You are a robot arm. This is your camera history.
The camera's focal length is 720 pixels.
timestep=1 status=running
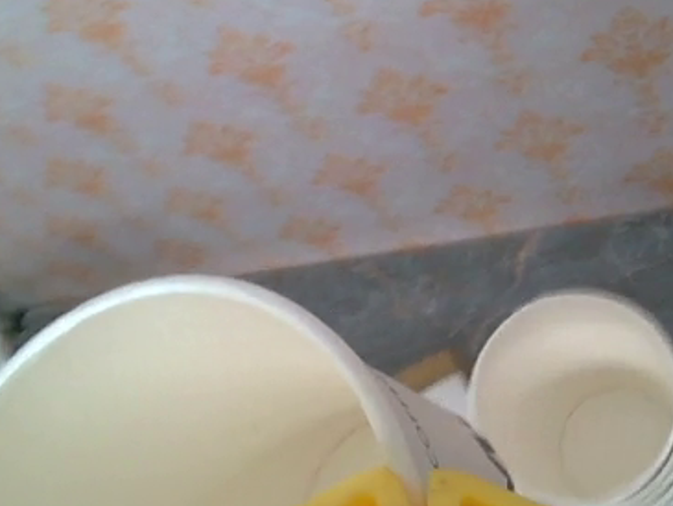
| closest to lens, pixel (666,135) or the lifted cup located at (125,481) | The lifted cup located at (125,481) |
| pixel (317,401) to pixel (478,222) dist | 425 mm |
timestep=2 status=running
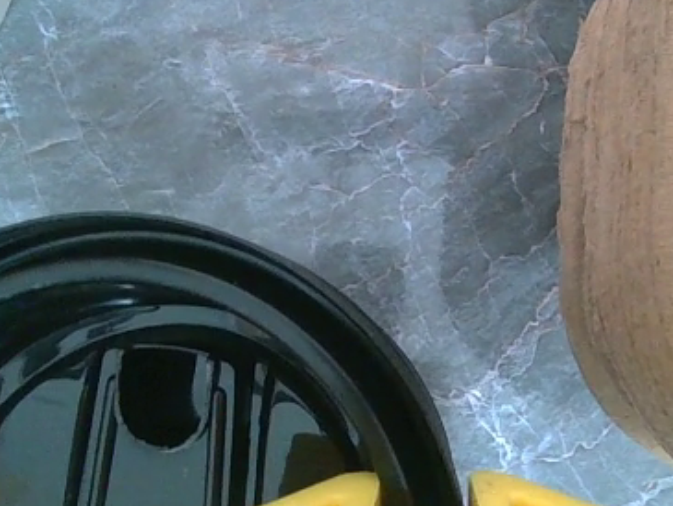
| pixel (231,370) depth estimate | 110 mm |
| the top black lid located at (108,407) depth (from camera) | 111 mm |
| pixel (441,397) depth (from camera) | 164 mm |
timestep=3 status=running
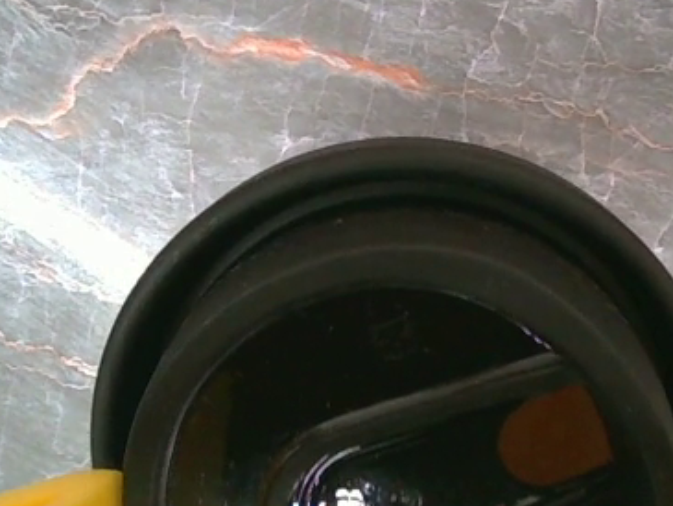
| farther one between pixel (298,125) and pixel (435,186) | Pixel (298,125) |
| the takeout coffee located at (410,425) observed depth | 90 mm |
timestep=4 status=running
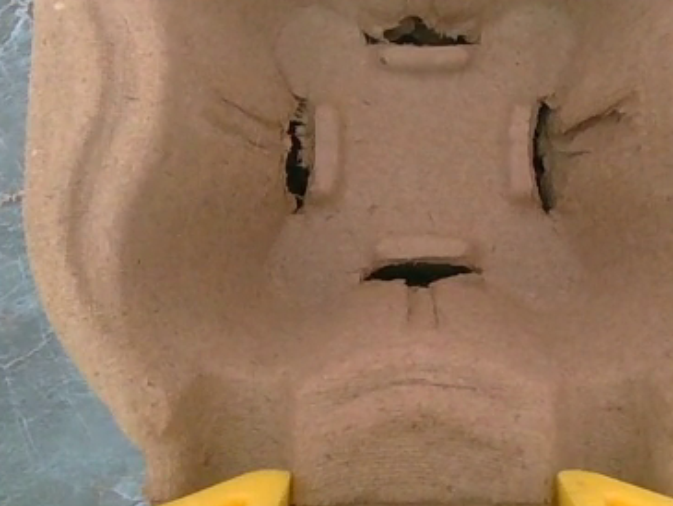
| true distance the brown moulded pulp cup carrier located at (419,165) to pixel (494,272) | 25 mm |
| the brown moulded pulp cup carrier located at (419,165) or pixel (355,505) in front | Pixel (355,505) |
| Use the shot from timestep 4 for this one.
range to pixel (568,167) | 128 mm |
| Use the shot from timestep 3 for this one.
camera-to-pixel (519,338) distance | 86 mm |
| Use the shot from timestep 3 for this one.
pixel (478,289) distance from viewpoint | 83 mm |
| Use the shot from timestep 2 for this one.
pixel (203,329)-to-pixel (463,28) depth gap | 61 mm |
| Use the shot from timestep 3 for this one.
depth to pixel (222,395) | 90 mm |
